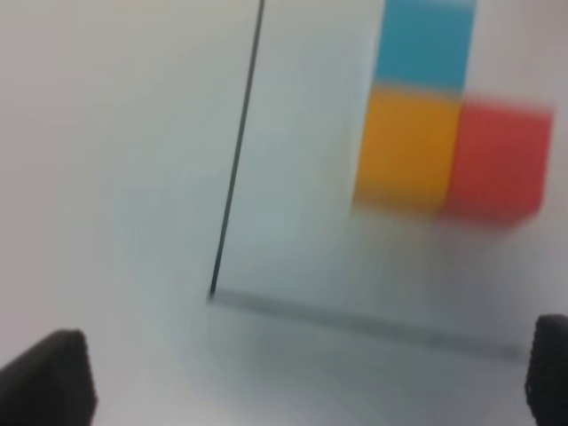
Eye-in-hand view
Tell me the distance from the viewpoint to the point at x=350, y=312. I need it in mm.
254
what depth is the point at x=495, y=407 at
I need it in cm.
24.4
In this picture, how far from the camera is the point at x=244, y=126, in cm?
27.4
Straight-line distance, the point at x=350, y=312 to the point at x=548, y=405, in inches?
5.7
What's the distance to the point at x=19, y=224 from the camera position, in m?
0.265
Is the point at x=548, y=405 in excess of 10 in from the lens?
No
